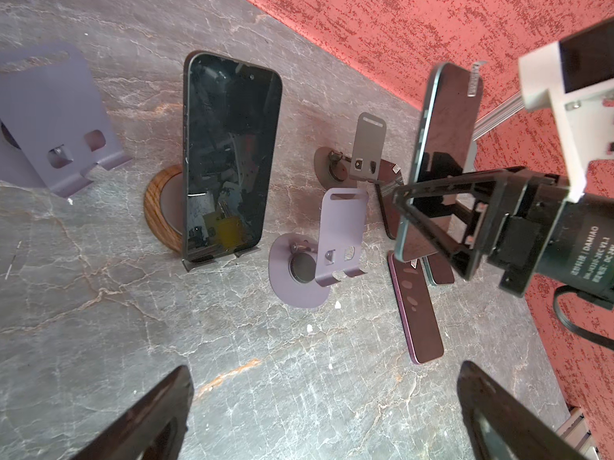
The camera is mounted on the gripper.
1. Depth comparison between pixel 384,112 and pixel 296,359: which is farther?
Pixel 384,112.
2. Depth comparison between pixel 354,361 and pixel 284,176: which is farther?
Pixel 284,176.
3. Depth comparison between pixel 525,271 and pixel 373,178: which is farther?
Pixel 373,178.
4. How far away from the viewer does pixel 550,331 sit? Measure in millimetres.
632 mm.
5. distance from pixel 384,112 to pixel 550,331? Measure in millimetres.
652 mm.
